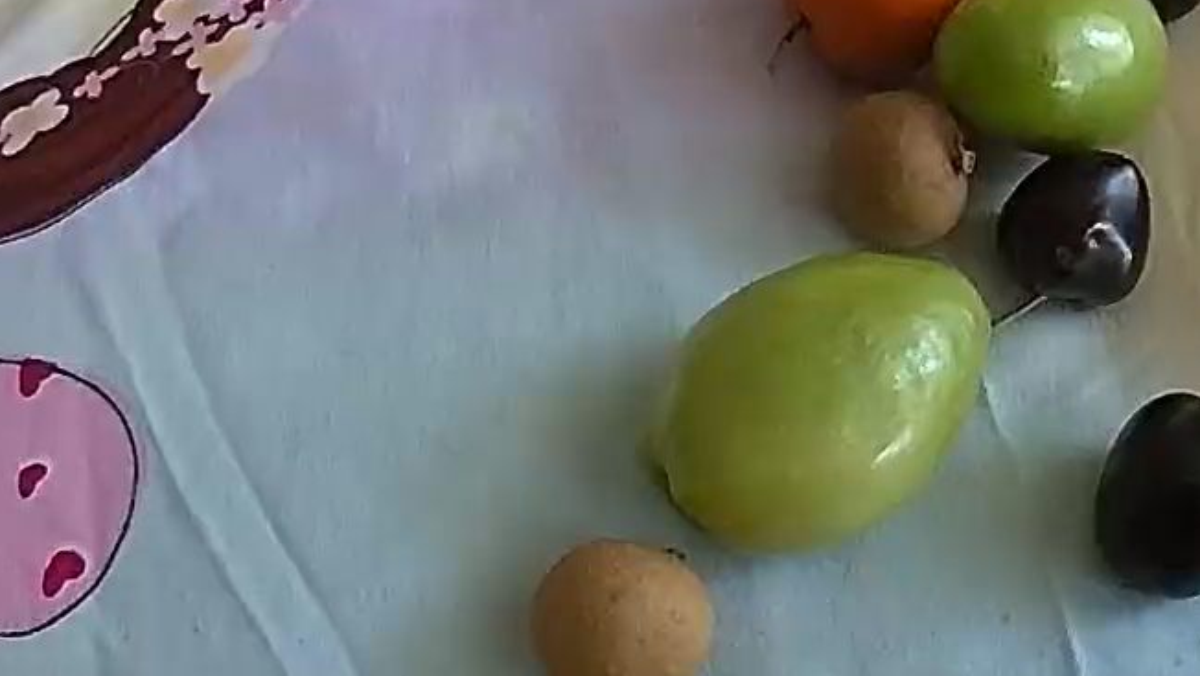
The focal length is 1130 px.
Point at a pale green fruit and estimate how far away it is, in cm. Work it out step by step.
Location: (823, 393)
Edge pixels: (662, 479), (986, 317)
Size in pixels = √((986 - 662)² + (479 - 317)²) = 362 px
True size ≈ 5.2 cm
Depth = focal length × true size / size in pixels = 1130 × 5.2 / 362 = 16.2 cm
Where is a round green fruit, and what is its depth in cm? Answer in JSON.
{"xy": [1048, 61], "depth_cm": 16.5}
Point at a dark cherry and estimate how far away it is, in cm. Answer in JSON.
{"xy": [1191, 501], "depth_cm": 15.2}
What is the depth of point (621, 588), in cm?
15.0
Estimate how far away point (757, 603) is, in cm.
16.7
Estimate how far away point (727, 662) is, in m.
0.164
